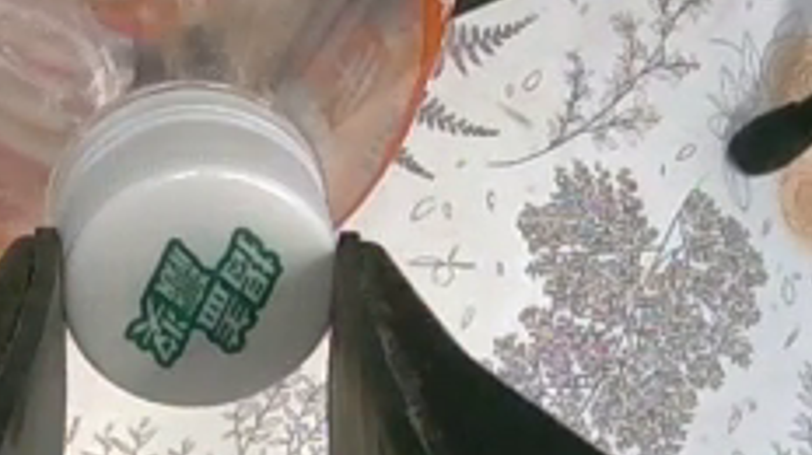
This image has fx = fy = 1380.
For the orange bottle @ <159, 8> versus the white cap @ <190, 211> in the camera frame, the vertical direction is up.
to get centred horizontally in the frame, the orange bottle needs to go right.
